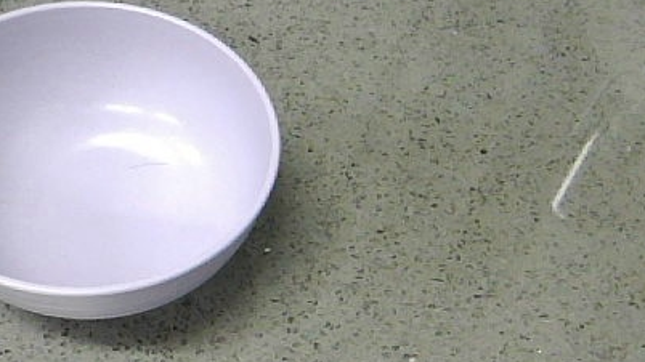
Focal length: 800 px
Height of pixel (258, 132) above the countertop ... 5 cm
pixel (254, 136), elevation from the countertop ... 5 cm
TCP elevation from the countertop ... 16 cm
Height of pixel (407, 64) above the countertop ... 0 cm
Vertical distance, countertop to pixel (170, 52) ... 5 cm
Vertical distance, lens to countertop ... 27 cm
